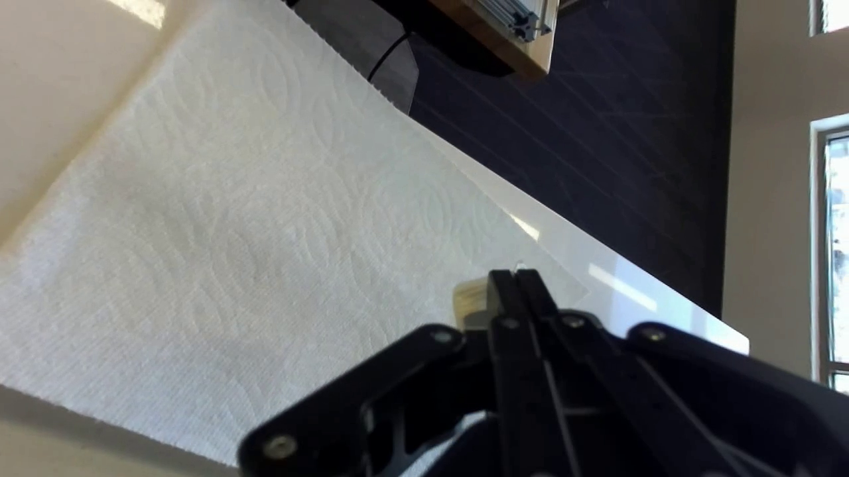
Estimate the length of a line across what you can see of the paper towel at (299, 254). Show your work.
Physical size ≈ 18.3 cm
Edge pixels: (141, 433), (416, 124)
Apparent size = √((416 - 141)² + (433 - 124)²) = 414 px
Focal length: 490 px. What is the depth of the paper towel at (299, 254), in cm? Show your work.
Depth = focal length × physical size / apparent size = 490 × 18.3 / 414 = 21.7 cm
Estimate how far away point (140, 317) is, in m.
0.17
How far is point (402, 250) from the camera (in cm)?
25.8
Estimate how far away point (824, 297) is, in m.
2.53
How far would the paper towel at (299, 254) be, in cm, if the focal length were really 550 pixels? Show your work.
Depth = focal length × physical size / apparent size = 550 × 18.3 / 414 = 24.3 cm
